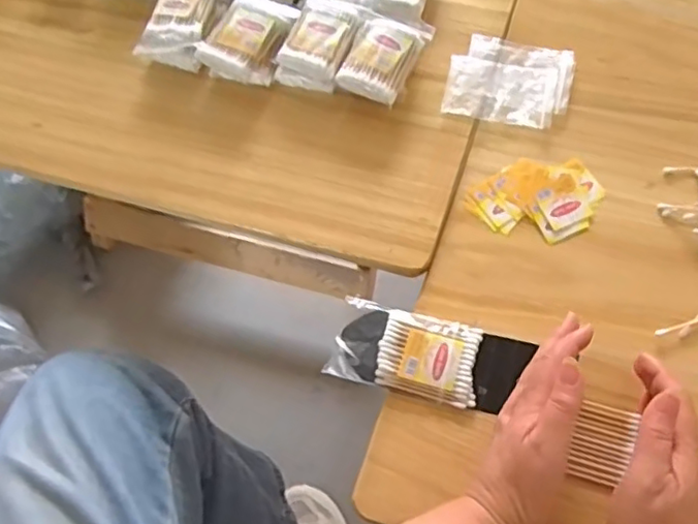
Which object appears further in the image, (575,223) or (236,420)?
(236,420)

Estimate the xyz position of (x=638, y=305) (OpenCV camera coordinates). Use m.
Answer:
(0.229, 0.035, 0.486)

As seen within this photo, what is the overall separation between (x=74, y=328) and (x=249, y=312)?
329 millimetres

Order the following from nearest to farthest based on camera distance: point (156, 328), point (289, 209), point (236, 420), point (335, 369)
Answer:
point (335, 369), point (289, 209), point (236, 420), point (156, 328)

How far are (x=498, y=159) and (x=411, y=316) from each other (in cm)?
16.5

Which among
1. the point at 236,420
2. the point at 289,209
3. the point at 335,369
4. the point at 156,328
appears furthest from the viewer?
the point at 156,328

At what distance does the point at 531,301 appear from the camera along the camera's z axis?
1.657 ft

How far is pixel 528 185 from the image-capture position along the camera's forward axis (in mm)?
541

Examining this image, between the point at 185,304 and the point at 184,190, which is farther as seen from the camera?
the point at 185,304

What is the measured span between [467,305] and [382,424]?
11.5 centimetres

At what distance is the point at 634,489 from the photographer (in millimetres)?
360

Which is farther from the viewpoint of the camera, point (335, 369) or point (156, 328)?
point (156, 328)

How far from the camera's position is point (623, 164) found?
54.2 centimetres

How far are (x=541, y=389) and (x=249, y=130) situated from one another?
360 mm

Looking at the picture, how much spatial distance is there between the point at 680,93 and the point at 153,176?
1.602 ft

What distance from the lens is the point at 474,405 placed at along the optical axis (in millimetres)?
474

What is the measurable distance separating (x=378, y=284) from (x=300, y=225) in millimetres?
496

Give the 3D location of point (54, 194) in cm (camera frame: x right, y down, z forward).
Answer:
(-47.0, -10.9, 110.4)

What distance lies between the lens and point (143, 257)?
1.115 meters

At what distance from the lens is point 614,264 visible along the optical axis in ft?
1.657

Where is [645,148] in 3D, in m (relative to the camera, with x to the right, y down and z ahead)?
(0.266, -0.102, 0.547)

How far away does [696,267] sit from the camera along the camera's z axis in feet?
1.609

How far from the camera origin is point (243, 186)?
1.917ft
